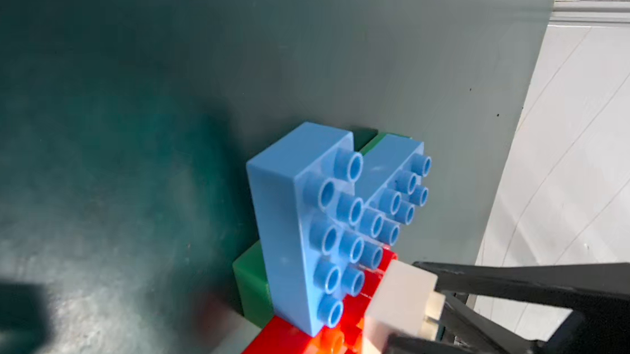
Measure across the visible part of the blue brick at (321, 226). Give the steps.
Actual span ≈ 3.3 cm
Endpoints: (260, 238), (360, 219)
Span in pixels = sqrt((360 - 260)^2 + (238 - 219)^2) = 102 px
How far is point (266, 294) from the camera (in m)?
0.14
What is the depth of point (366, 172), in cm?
16.5
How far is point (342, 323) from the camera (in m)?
0.15
